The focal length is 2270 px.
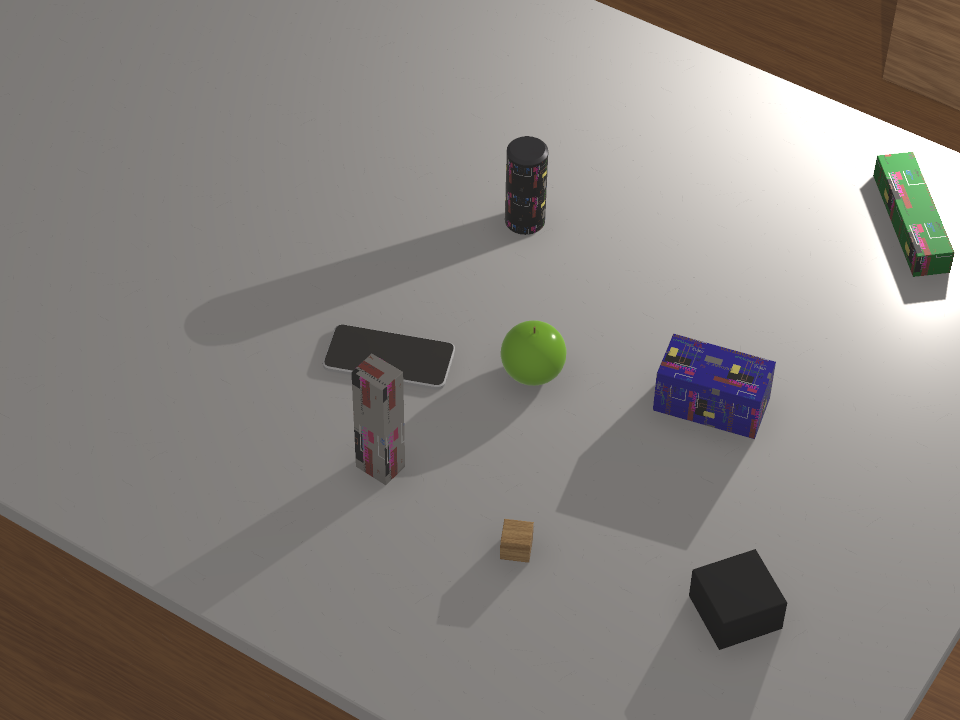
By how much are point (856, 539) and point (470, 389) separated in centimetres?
50.4

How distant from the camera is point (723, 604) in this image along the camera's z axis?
8.258ft

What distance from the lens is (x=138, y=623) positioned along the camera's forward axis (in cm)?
360.9

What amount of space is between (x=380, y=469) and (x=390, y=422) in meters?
0.083

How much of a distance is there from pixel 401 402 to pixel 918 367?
0.670 metres

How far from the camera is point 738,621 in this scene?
250.9cm

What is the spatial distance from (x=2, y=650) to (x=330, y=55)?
3.634 ft

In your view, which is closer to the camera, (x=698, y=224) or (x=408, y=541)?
(x=408, y=541)

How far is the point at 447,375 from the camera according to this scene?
2795 millimetres

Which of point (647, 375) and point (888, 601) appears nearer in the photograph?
point (888, 601)

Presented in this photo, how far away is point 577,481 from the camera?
2695mm

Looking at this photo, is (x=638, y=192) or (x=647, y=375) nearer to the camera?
(x=647, y=375)

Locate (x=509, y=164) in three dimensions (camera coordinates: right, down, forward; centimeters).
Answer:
(3.7, -24.8, 287.9)

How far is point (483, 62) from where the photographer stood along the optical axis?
318.4 cm

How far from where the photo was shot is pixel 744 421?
8.933 ft

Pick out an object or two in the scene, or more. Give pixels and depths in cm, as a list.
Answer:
- box (713,386): 270.2 cm

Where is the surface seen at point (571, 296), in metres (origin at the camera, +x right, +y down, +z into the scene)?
(0.117, -0.081, 2.892)

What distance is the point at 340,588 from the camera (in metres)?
2.590
